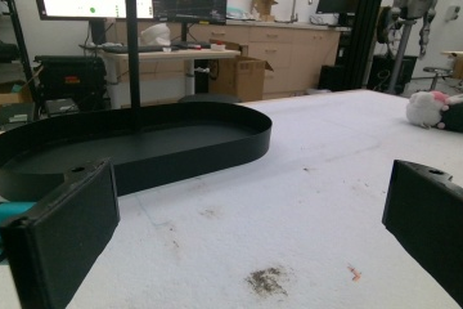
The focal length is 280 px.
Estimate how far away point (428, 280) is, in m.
0.167
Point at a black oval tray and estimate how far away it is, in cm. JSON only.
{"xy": [189, 139], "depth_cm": 35.9}
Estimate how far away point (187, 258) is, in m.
0.176
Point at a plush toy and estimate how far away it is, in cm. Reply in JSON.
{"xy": [458, 112], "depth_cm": 42.0}
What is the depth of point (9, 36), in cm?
242.4
